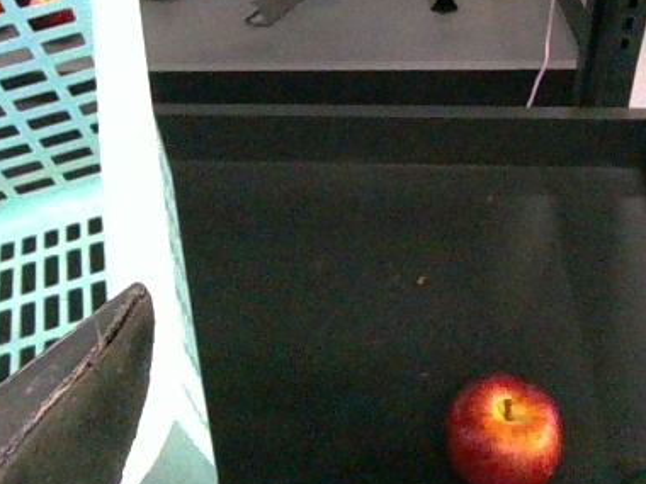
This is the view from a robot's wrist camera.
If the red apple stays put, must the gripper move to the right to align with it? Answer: yes
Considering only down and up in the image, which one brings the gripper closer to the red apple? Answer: down
